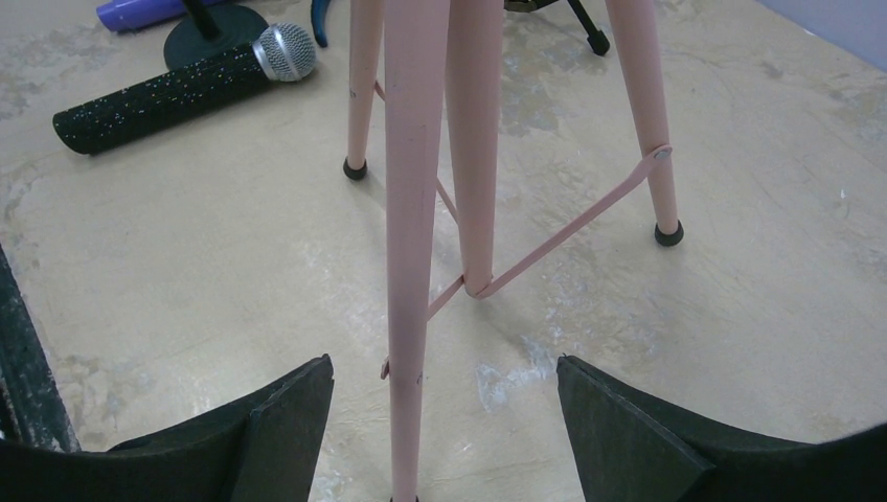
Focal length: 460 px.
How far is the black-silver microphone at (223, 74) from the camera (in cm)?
39.7
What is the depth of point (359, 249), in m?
0.361
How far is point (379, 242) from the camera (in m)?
0.363
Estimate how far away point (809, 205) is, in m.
0.353
